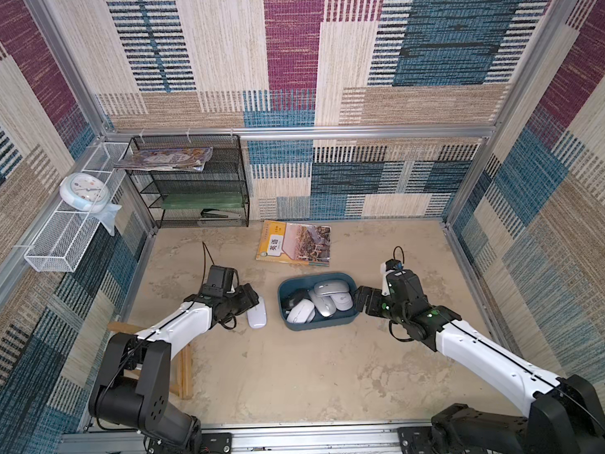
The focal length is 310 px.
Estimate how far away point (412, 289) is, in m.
0.62
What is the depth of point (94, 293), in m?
0.91
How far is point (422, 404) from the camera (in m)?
0.82
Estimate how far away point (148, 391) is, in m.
0.44
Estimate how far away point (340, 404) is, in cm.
81.7
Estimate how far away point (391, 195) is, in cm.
118.5
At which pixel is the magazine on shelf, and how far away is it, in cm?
(193, 158), 88.7 cm
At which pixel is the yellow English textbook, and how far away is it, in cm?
(302, 243), 114.5 cm
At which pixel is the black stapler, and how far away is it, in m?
(206, 213), 1.112 m
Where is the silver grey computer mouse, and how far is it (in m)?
(326, 288), 0.987 m
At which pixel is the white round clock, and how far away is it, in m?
(81, 191), 0.761 m
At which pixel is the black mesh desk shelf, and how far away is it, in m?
(178, 179), 1.094 m
